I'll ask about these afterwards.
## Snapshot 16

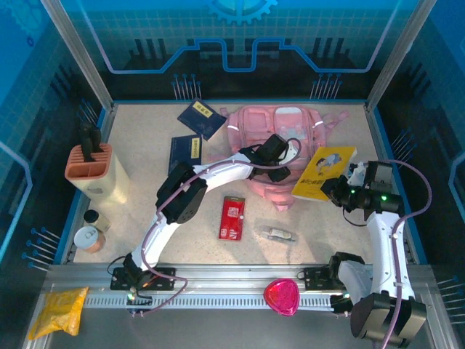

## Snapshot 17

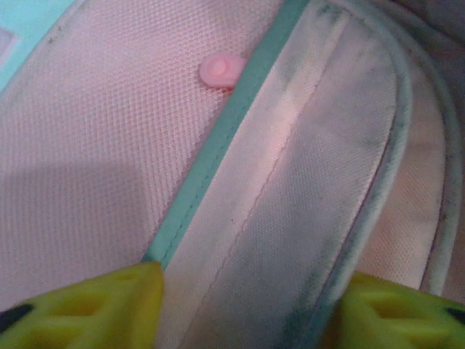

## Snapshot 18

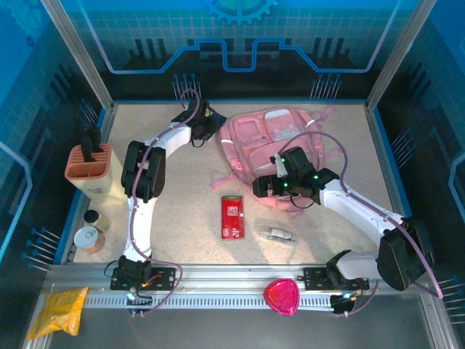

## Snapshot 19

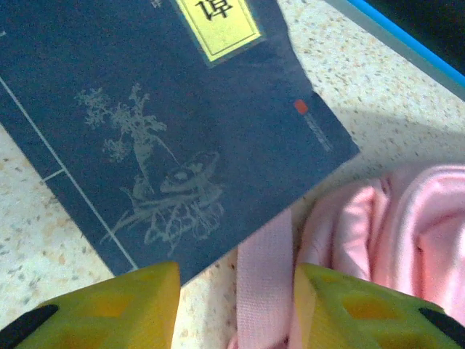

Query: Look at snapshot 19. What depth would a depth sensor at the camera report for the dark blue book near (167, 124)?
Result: About 12.7 cm
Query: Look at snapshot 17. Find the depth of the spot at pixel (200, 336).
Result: About 8.3 cm
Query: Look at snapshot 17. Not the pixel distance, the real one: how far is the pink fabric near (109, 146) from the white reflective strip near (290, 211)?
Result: About 6.9 cm
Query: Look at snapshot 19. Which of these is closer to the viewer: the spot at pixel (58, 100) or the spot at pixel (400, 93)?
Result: The spot at pixel (58, 100)
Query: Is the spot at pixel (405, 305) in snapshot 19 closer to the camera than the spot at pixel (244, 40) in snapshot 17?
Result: Yes
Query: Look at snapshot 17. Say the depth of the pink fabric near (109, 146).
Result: About 10.3 cm
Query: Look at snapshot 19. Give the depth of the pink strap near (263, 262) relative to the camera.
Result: About 13.2 cm
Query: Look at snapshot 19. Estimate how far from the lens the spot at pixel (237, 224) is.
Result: About 13.3 cm
